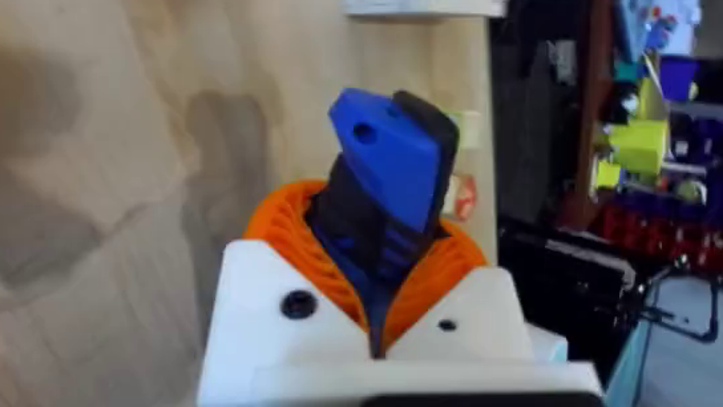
(1) I'd like the distance from the camera to the spot at x=239, y=188. Use millimeters.
Solution: 247 mm
(2) ok so the spot at x=663, y=57 and the blue screwdriver at x=390, y=164, which one is further away from the camera in this shot
Solution: the spot at x=663, y=57
(3) What distance is the spot at x=621, y=337 from the camera at (millimeters)?
Solution: 1647 mm
